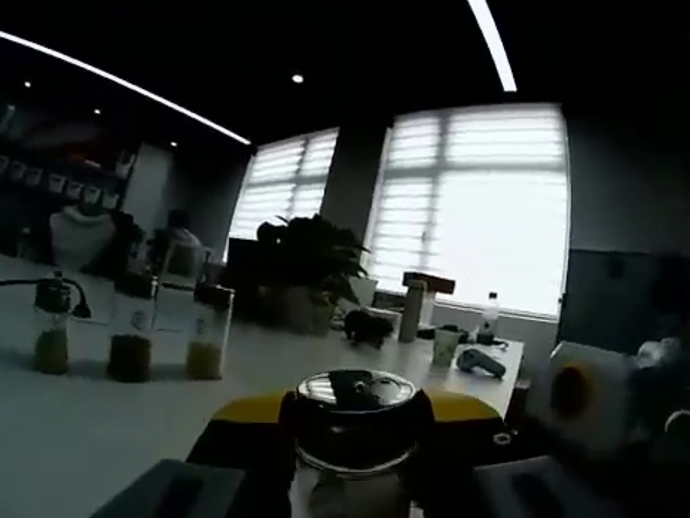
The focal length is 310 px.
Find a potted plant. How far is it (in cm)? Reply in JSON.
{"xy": [313, 256], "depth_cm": 93.9}
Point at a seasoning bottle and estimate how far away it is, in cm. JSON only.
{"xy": [210, 299], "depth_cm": 35.7}
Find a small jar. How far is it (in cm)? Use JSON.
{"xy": [134, 289], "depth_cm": 26.8}
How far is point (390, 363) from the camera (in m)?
0.69
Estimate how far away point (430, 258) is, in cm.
247.6
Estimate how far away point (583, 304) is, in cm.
150.1
